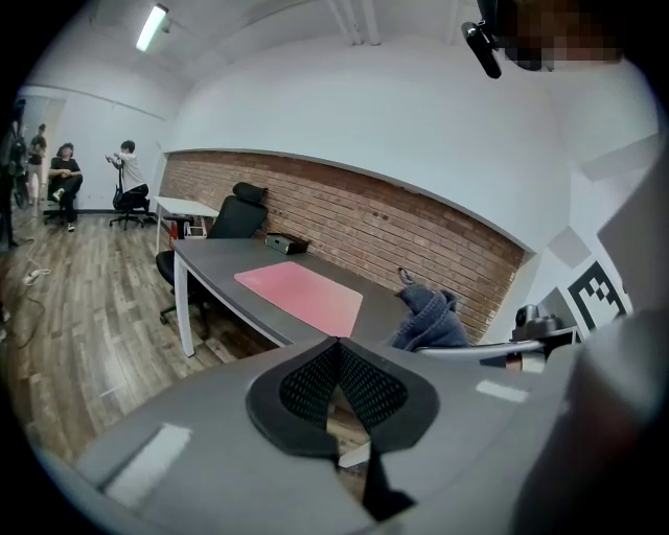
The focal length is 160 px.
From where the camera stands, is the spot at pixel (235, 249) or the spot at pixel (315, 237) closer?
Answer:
spot at pixel (235, 249)
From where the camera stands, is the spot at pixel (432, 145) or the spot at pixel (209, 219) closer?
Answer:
spot at pixel (432, 145)
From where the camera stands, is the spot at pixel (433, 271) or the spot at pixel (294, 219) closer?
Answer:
spot at pixel (433, 271)
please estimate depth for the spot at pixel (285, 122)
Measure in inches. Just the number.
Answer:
39.4
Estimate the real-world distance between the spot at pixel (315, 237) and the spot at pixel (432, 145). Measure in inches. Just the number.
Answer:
39.9
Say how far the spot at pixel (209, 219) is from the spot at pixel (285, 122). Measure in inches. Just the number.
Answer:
47.1
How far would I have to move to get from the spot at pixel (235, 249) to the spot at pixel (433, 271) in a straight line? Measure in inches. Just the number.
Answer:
47.5
